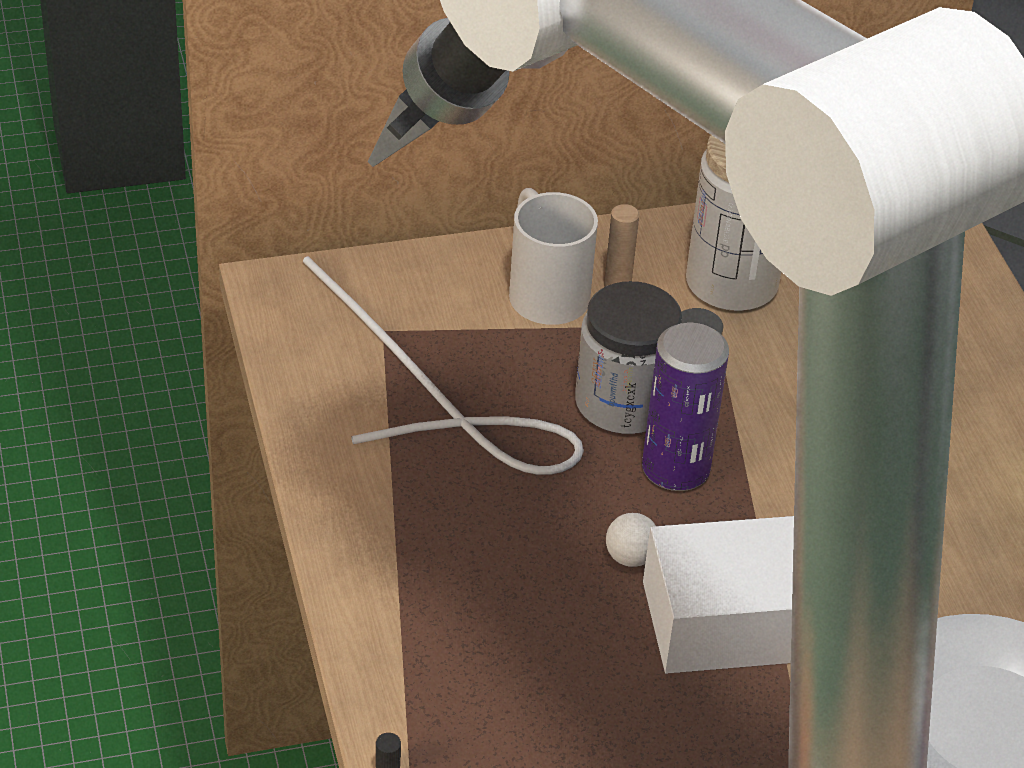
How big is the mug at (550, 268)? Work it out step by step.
Physical size ≈ 10.6 cm
Opposite edges: (545, 323), (558, 193)
Size in pixels = √((558 − 545)² + (323 − 193)²) = 131 px
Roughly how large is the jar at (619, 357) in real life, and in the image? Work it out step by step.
Physical size ≈ 11.7 cm
Opposite edges: (597, 425), (644, 283)
Size in pixels = √((644 − 597)² + (425 − 283)²) = 150 px
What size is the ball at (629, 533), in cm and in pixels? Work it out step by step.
Physical size ≈ 3.8 cm
Opposite edges: (621, 563), (635, 513)
Size in pixels = √((635 − 621)² + (563 − 513)²) = 52 px
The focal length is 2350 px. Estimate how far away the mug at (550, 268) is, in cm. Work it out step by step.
Depth = focal length × physical size ÷ size in pixels = 2350 × 10.6 ÷ 131 = 190.2 cm
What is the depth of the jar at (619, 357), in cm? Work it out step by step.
Depth = focal length × physical size ÷ size in pixels = 2350 × 11.7 ÷ 150 = 183.3 cm
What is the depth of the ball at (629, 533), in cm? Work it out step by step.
Depth = focal length × physical size ÷ size in pixels = 2350 × 3.8 ÷ 52 = 171.7 cm
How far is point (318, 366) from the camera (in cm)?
188.4
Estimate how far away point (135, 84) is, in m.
3.057
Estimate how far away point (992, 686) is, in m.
1.678
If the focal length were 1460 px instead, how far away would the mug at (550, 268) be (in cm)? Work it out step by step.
Depth = focal length × physical size ÷ size in pixels = 1460 × 10.6 ÷ 131 = 118.1 cm
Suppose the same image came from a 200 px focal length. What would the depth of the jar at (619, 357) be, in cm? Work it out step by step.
Depth = focal length × physical size ÷ size in pixels = 200 × 11.7 ÷ 150 = 15.6 cm
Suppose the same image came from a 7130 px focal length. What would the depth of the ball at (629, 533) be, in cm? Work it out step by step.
Depth = focal length × physical size ÷ size in pixels = 7130 × 3.8 ÷ 52 = 521.0 cm
